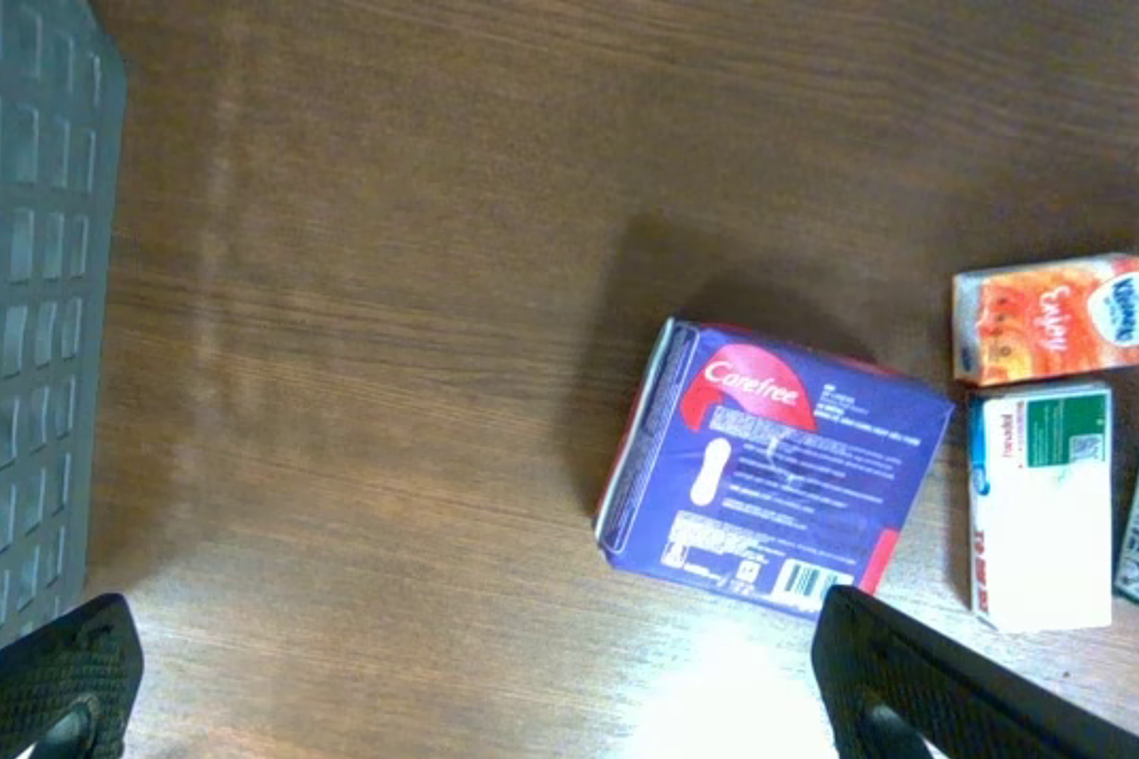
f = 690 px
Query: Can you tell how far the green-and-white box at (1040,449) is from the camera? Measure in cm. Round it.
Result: Its depth is about 33 centimetres.
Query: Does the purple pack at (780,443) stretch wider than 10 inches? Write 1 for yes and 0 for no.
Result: 0
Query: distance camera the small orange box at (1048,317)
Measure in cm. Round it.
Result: It's about 32 centimetres away.
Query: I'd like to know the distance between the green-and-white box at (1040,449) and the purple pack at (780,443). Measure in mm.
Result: approx 143 millimetres
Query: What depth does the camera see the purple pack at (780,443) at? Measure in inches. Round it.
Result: I'd say 12 inches.
